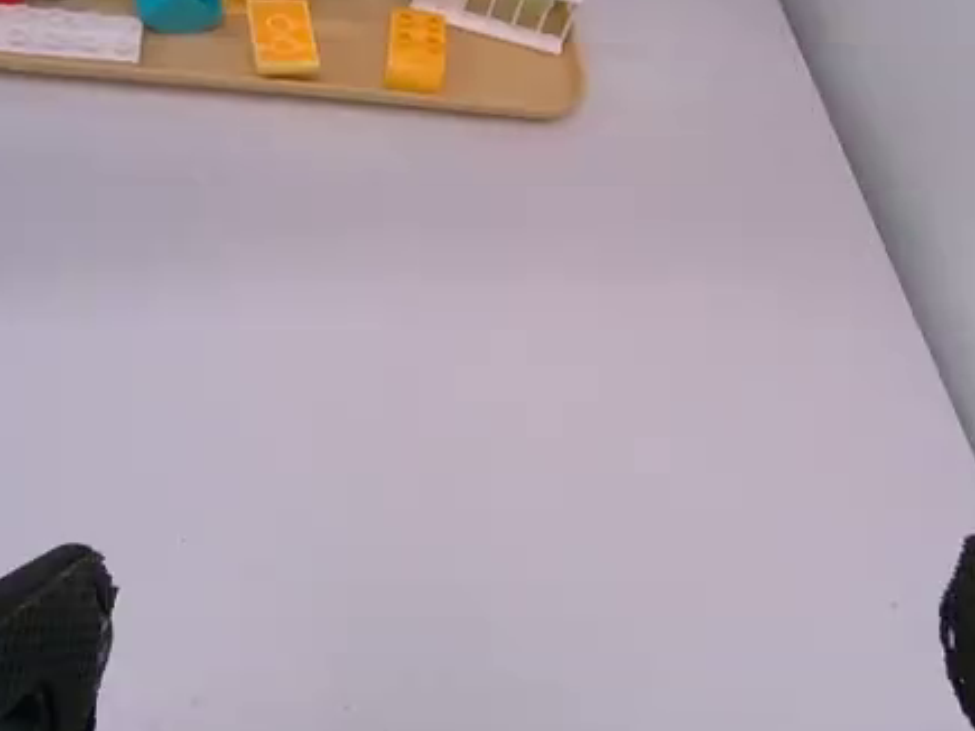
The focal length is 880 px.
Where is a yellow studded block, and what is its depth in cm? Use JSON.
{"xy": [415, 32], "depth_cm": 49.5}
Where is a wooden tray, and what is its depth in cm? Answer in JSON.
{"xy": [505, 79], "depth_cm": 52.2}
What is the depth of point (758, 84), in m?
0.595
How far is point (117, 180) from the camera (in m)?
0.418
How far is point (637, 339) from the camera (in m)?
0.455
